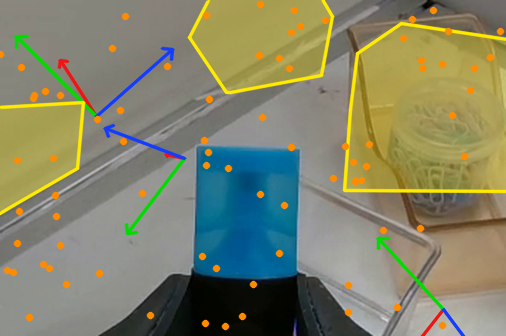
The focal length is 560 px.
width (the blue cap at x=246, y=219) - 1.0 inches
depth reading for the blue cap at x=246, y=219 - 5.3 inches
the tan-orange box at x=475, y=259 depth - 10.2 inches
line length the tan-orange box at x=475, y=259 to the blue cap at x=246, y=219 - 6.4 inches
